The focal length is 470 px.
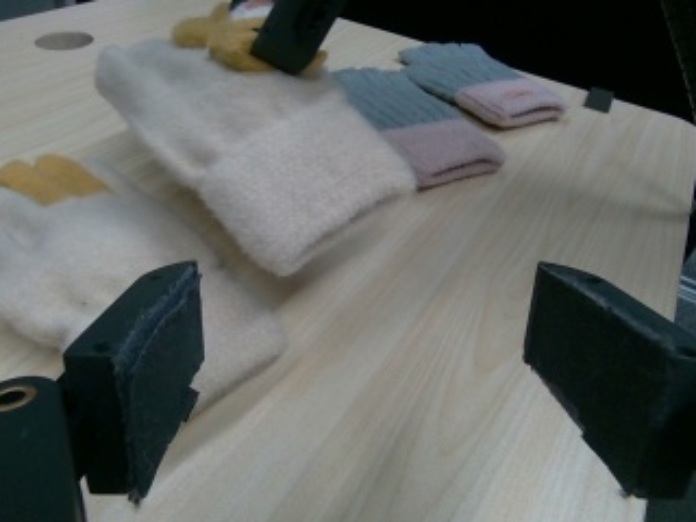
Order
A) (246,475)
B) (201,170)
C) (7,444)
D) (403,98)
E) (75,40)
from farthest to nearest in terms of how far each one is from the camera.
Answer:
1. (75,40)
2. (403,98)
3. (201,170)
4. (246,475)
5. (7,444)

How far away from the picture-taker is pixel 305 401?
18.5 cm

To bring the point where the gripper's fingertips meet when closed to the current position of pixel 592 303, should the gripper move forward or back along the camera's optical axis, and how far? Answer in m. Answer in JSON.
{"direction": "back", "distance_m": 0.030}

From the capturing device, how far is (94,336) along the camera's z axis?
6.7 centimetres

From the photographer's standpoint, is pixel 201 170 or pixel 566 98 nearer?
pixel 201 170

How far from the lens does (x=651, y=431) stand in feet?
0.236

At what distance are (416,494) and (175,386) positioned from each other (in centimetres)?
11.5

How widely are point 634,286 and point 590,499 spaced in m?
0.128

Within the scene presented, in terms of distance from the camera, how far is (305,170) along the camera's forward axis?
0.616ft

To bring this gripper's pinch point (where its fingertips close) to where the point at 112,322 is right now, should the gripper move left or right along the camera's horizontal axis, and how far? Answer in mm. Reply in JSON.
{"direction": "left", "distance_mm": 40}

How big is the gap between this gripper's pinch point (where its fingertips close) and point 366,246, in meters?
0.142

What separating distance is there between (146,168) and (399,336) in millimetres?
188

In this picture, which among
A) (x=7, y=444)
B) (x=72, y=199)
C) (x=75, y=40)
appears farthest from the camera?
(x=75, y=40)

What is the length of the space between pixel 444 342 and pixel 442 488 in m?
0.065

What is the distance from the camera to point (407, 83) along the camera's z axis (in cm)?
39.6

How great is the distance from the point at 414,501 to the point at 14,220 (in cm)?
22.1

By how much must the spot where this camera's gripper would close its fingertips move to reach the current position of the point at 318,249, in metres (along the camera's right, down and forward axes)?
(-0.015, -0.012, 0.068)

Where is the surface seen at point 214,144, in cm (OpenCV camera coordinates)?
(-5.4, -4.7, 18.7)

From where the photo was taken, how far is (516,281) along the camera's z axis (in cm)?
24.7

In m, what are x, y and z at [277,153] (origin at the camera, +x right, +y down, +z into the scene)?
(-0.029, -0.043, 0.189)

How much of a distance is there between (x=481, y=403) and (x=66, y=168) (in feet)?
0.818

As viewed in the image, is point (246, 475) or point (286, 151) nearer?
point (246, 475)

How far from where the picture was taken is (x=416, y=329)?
0.217 meters

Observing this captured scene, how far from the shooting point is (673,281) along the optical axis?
0.852 feet

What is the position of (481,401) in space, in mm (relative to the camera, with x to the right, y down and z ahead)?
(54, 57, 194)

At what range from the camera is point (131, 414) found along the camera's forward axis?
0.066m

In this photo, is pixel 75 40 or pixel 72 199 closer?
pixel 72 199
